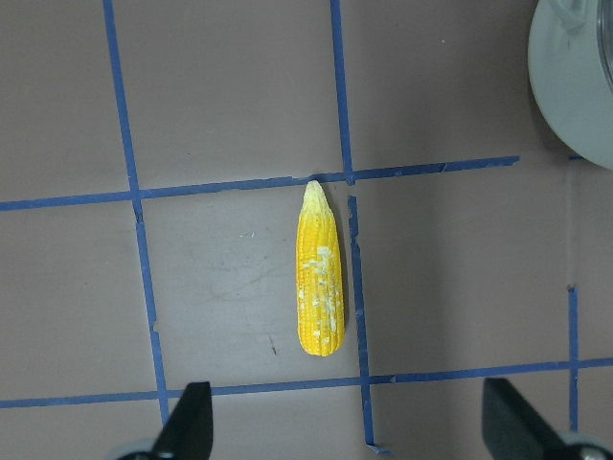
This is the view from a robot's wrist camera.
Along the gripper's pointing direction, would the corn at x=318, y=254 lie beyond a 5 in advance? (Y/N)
Y
